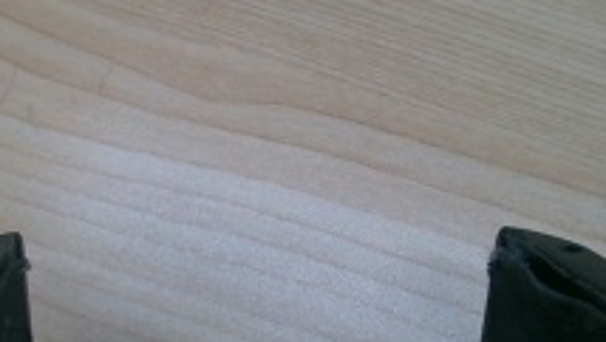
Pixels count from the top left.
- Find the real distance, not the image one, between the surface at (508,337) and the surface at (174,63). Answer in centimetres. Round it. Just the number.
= 10
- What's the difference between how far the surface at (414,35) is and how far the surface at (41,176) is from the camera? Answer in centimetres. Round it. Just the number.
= 4
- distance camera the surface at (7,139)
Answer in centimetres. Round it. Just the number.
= 13
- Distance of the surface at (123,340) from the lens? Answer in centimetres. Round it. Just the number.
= 11
